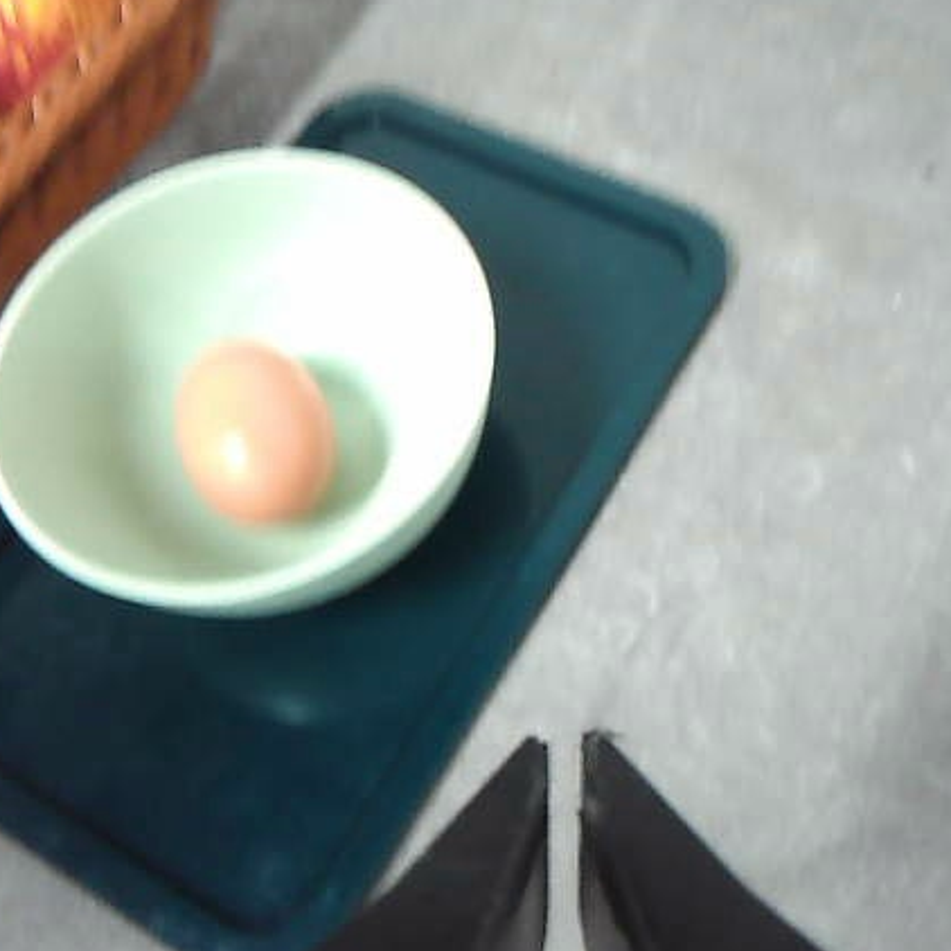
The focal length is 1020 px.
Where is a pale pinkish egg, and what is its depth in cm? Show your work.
Location: (255, 424)
Edge pixels: (255, 341), (255, 521)
Apparent size = 521 - 341 = 180 px
True size: about 5.0 cm
Depth = focal length * true size / apparent size = 1020 * 5.0 / 180 = 28.3 cm
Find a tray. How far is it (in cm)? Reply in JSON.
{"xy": [224, 776], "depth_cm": 27.9}
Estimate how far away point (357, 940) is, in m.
0.079
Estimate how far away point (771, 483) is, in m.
0.308
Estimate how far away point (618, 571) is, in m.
0.300
